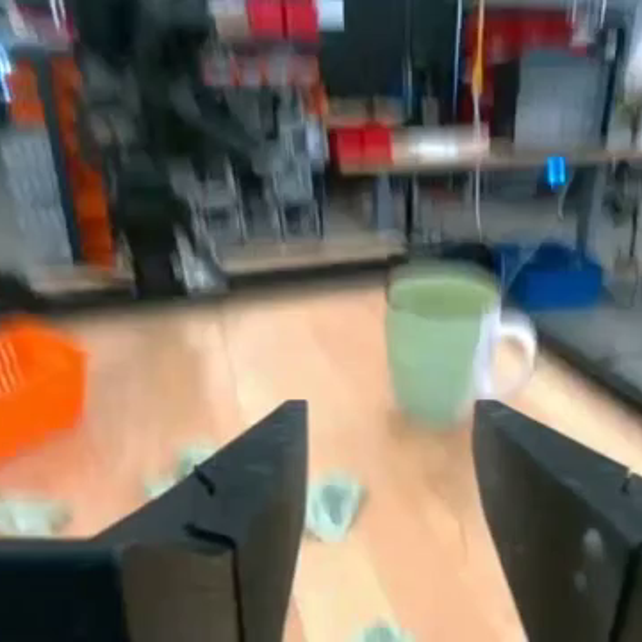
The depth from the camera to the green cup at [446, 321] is 41 centimetres.
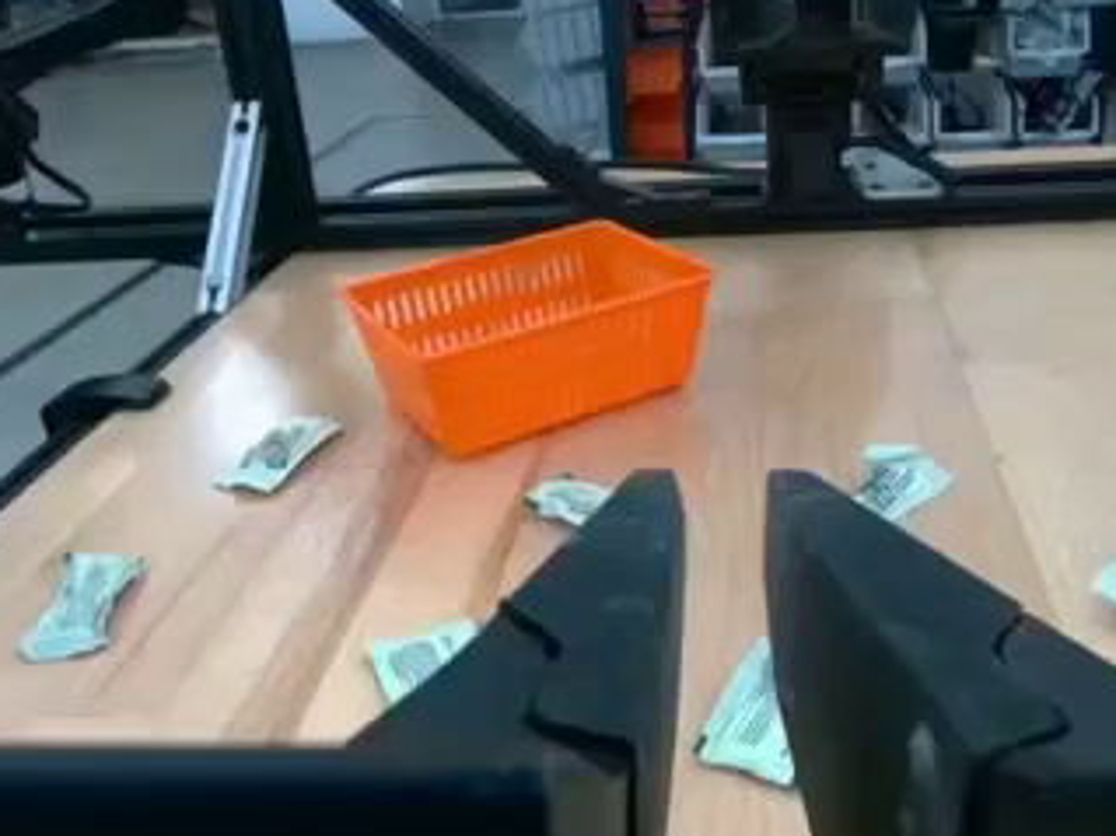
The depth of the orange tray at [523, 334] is 48 centimetres.
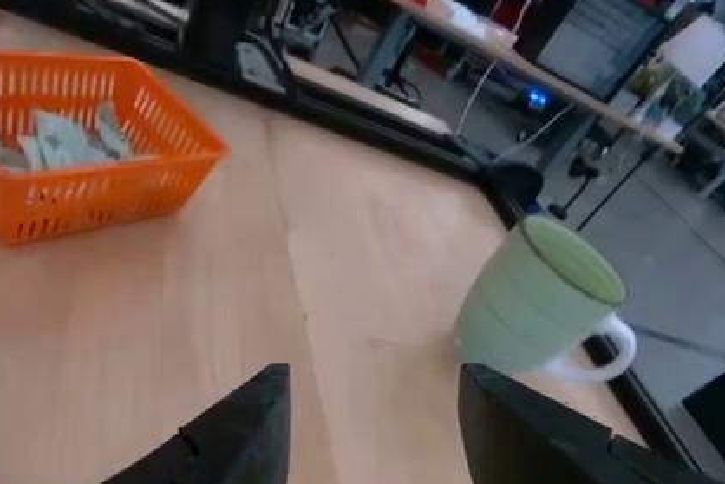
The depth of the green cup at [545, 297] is 36 centimetres.
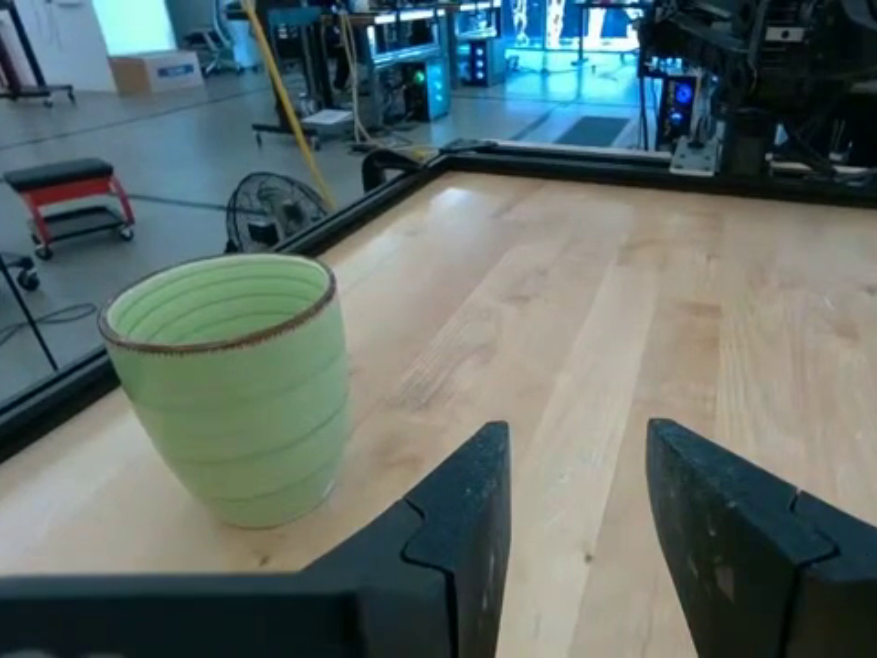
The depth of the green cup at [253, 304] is 28 centimetres.
